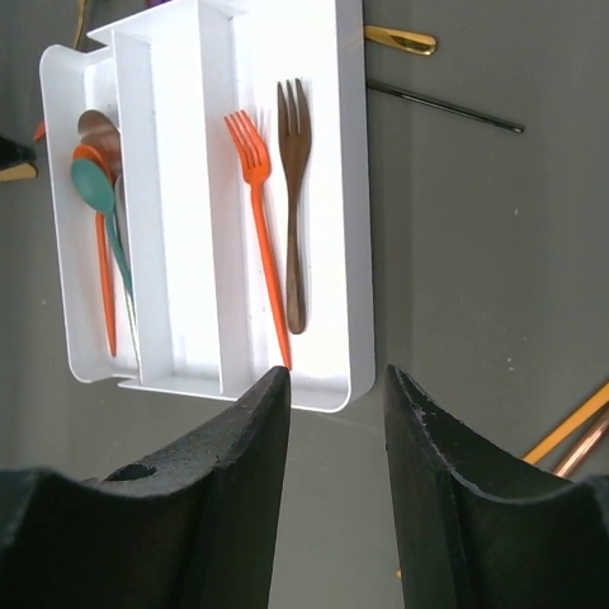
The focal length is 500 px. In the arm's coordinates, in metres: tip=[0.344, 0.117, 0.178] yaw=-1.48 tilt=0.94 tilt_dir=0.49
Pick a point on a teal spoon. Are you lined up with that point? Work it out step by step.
Teal spoon: at (90, 183)
Where the gripper would land if lowered straight down: (466, 335)
Gap right in the picture ≈ -0.289 m
Gap up in the picture ≈ 0.109 m
Picture right, in the arm's axes = (cos(yaw), sin(yaw)) = (cos(-1.48), sin(-1.48)) = (0.091, -0.996)
Picture up, in the arm's axes = (-sin(yaw), cos(yaw)) = (0.996, 0.091)
Move = gap right × picture right + gap up × picture up = -0.289 × (0.091, -0.996) + 0.109 × (0.996, 0.091) = (0.082, 0.298) m
Goal = tip + move = (0.344, 0.117) + (0.082, 0.298) = (0.426, 0.415) m
Distance to move = √(0.082² + 0.298²) = 0.309 m
Lined up (within 0.02 m)? 0.309 ≥ 0.02, so no
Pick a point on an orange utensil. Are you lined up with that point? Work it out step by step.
Orange utensil: at (251, 149)
Where the gripper would land if lowered straight down: (466, 335)
Gap right in the picture ≈ -0.144 m
Gap up in the picture ≈ 0.122 m
Picture right, in the arm's axes = (cos(yaw), sin(yaw)) = (cos(-1.48), sin(-1.48)) = (0.091, -0.996)
Picture up, in the arm's axes = (-sin(yaw), cos(yaw)) = (0.996, 0.091)
Move = gap right × picture right + gap up × picture up = -0.144 × (0.091, -0.996) + 0.122 × (0.996, 0.091) = (0.108, 0.155) m
Goal = tip + move = (0.344, 0.117) + (0.108, 0.155) = (0.452, 0.272) m
Distance to move = √(0.108² + 0.155²) = 0.189 m
Lined up (within 0.02 m)? 0.189 ≥ 0.02, so no
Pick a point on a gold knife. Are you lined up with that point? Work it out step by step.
Gold knife: at (415, 43)
Where the gripper would land if lowered straight down: (466, 335)
Gap right in the picture ≈ -0.030 m
Gap up in the picture ≈ 0.171 m
Picture right, in the arm's axes = (cos(yaw), sin(yaw)) = (cos(-1.48), sin(-1.48)) = (0.091, -0.996)
Picture up, in the arm's axes = (-sin(yaw), cos(yaw)) = (0.996, 0.091)
Move = gap right × picture right + gap up × picture up = -0.030 × (0.091, -0.996) + 0.171 × (0.996, 0.091) = (0.168, 0.045) m
Goal = tip + move = (0.344, 0.117) + (0.168, 0.045) = (0.512, 0.162) m
Distance to move = √(0.168² + 0.045²) = 0.174 m
Lined up (within 0.02 m)? 0.174 ≥ 0.02, so no
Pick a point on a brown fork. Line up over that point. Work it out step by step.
Brown fork: at (293, 111)
Where the gripper would land if lowered straight down: (466, 335)
Gap right in the picture ≈ -0.111 m
Gap up in the picture ≈ 0.143 m
Picture right, in the arm's axes = (cos(yaw), sin(yaw)) = (cos(-1.48), sin(-1.48)) = (0.091, -0.996)
Picture up, in the arm's axes = (-sin(yaw), cos(yaw)) = (0.996, 0.091)
Move = gap right × picture right + gap up × picture up = -0.111 × (0.091, -0.996) + 0.143 × (0.996, 0.091) = (0.132, 0.124) m
Goal = tip + move = (0.344, 0.117) + (0.132, 0.124) = (0.476, 0.241) m
Distance to move = √(0.132² + 0.124²) = 0.181 m
Lined up to begin with (within 0.02 m)? 0.181 ≥ 0.02, so no
